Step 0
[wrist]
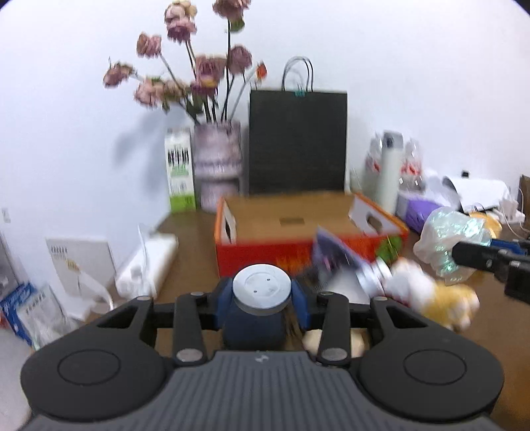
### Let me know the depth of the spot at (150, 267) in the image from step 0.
Roughly 35.5 cm.

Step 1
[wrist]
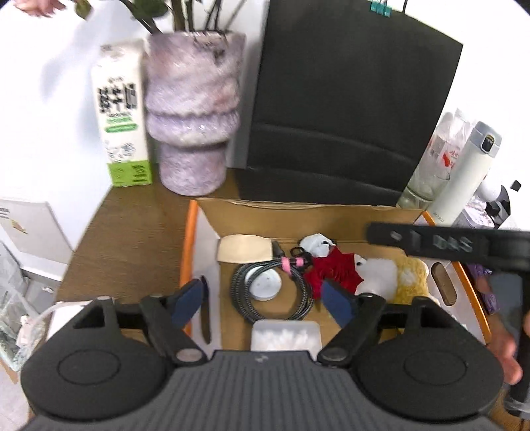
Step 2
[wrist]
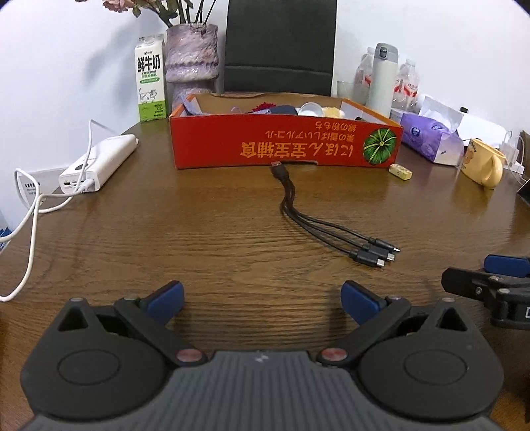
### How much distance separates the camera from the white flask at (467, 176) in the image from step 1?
Roughly 31.4 cm from the viewpoint.

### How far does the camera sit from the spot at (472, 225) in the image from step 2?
I'd say 23.4 cm.

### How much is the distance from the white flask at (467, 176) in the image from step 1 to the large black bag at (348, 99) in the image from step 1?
26.2 cm

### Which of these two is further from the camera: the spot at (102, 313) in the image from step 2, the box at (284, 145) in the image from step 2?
That would be the box at (284, 145) in the image from step 2.

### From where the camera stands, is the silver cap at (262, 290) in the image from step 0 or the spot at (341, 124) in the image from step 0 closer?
I'd say the silver cap at (262, 290) in the image from step 0.

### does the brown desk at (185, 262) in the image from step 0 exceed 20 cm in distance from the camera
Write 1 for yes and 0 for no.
1

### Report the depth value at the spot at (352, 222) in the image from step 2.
Looks like 22.6 cm.

